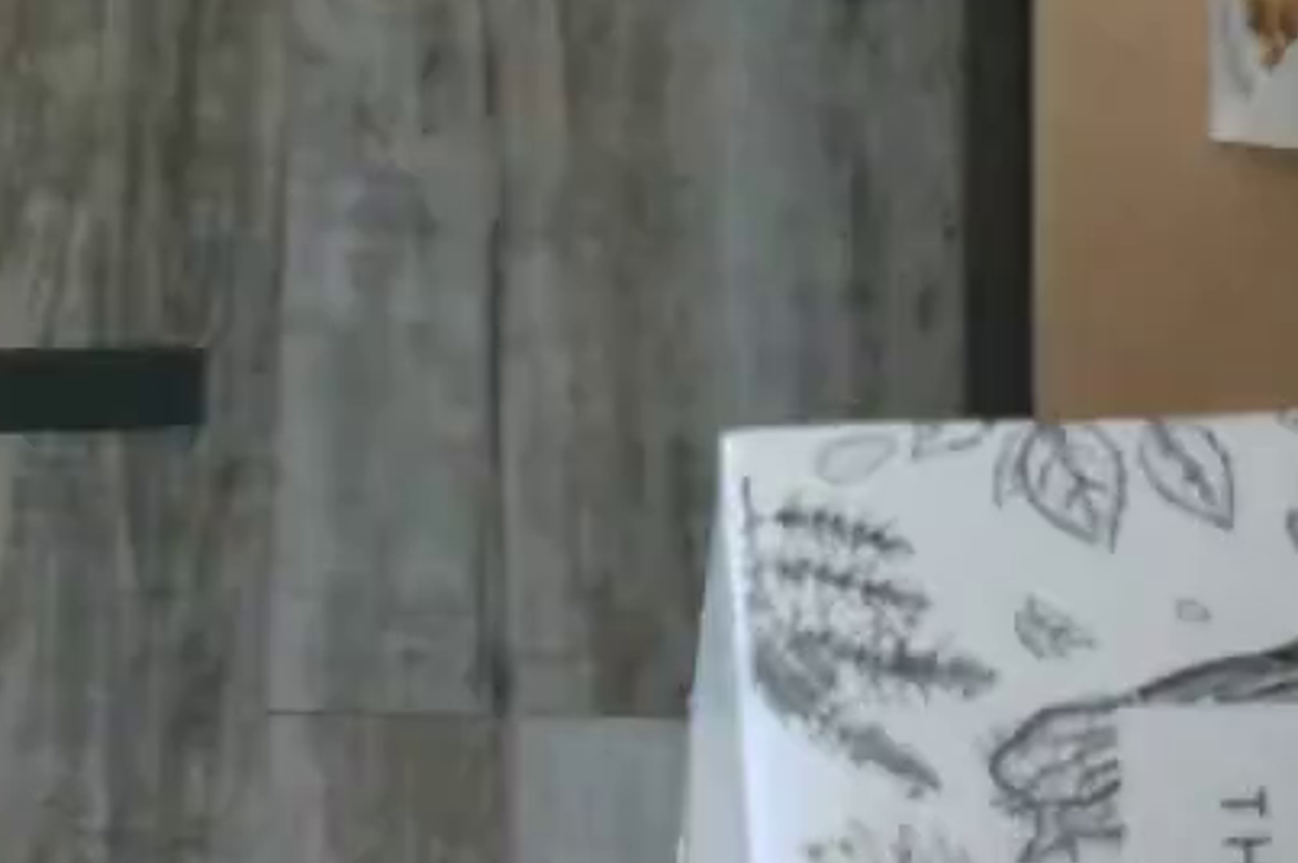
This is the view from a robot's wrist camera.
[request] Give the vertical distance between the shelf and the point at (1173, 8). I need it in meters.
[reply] 0.000
